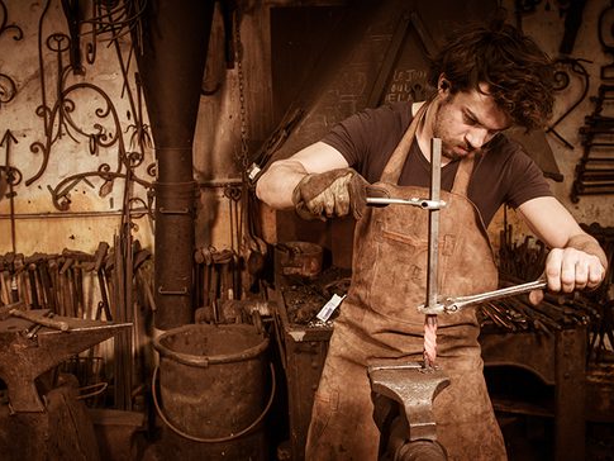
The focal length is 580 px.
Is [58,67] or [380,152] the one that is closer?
[380,152]

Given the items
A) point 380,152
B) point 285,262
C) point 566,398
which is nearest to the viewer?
point 380,152

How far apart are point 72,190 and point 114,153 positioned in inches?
15.9

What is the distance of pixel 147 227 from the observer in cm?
418

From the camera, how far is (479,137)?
2011 mm

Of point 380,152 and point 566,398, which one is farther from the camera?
point 566,398

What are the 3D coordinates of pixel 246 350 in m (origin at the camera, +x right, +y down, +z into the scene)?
(-0.34, 0.66, 3.19)

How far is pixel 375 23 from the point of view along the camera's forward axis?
3622 millimetres

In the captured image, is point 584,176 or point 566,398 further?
point 584,176

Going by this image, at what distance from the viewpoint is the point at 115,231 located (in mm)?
4129

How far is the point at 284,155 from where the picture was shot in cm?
343

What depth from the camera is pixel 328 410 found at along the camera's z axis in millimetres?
2209

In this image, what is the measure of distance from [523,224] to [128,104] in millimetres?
2970

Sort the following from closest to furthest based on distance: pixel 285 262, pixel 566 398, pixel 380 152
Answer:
pixel 380 152 → pixel 566 398 → pixel 285 262

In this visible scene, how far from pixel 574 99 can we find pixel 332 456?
3.28m

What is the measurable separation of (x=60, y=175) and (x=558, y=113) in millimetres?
3585

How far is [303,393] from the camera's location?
2891 mm

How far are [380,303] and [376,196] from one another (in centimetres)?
70

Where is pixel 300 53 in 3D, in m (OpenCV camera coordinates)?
(-0.05, -1.23, 4.08)

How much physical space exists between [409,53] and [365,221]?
1.74m

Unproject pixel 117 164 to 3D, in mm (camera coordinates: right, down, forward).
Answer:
(-1357, -475, 4080)

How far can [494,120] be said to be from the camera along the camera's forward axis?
1980 mm

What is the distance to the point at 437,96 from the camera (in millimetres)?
2120
